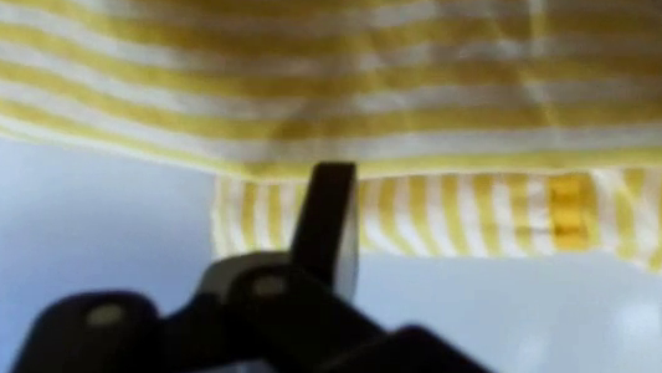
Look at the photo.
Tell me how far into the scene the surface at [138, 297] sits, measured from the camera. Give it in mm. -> 114
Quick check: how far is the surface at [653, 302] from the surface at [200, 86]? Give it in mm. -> 149
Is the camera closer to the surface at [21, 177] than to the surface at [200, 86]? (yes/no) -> no
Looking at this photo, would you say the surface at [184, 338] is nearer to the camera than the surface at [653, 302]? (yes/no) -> yes
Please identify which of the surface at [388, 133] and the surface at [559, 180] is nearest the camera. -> surface at [388, 133]
